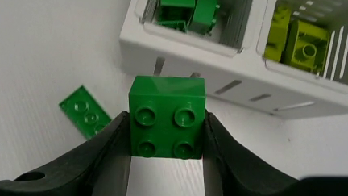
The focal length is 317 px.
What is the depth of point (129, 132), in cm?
13.5
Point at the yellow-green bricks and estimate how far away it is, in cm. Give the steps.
Location: (298, 44)
Edge pixels: (288, 42), (325, 51)
Apparent size = √((325 - 288)² + (51 - 42)²) = 38 px
True size ≈ 3.5 cm
Distance = focal length · true size / apparent size = 317 · 3.5 / 38 = 29.2 cm
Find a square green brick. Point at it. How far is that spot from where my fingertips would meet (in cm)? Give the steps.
Where the fingertips would meet: pixel (168, 119), depth ≈ 14.9 cm
Square green brick: pixel (167, 116), depth ≈ 13.5 cm
Ahead = object depth - fingertip depth = 13.5 - 14.9 = -1.4 cm
Right of the fingertips ≈ 0.0 cm
Down from the fingertips ≈ -0.3 cm
Distance = √(ahead² + right² + down²) = √((-1.4)² + 0.0² + (-0.3)²) = 1.4 cm
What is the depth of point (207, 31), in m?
0.33
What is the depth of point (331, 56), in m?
0.28
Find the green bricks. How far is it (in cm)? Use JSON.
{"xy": [189, 9], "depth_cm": 30.1}
